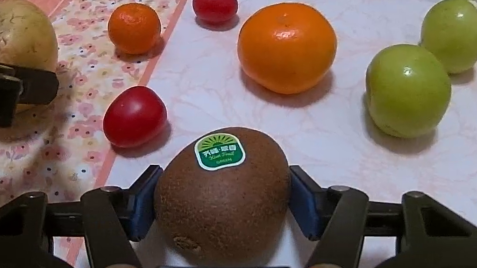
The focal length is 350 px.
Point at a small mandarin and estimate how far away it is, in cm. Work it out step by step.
Location: (134, 28)
Edges: (131, 2), (137, 57)
Apparent size = sqrt((137 - 131)^2 + (57 - 2)^2) = 55 px
True size ≈ 3.7 cm
Distance = focal length * true size / apparent size = 350 * 3.7 / 55 = 23.5 cm
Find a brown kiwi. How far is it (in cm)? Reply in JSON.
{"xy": [222, 194], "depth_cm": 10.8}
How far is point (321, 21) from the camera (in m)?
0.192
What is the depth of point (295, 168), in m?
0.130
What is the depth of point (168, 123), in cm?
19.5
